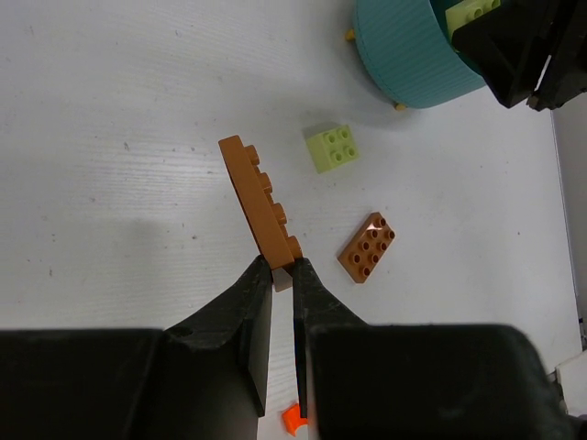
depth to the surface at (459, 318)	40.6 centimeters
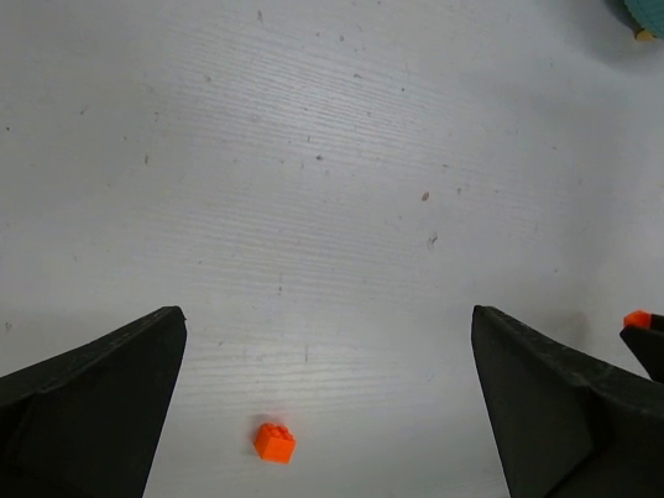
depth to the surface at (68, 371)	9.4 centimeters
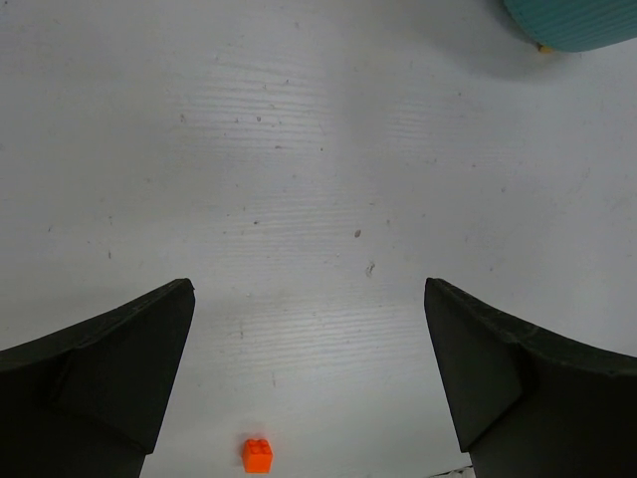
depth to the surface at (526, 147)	30.8 centimeters
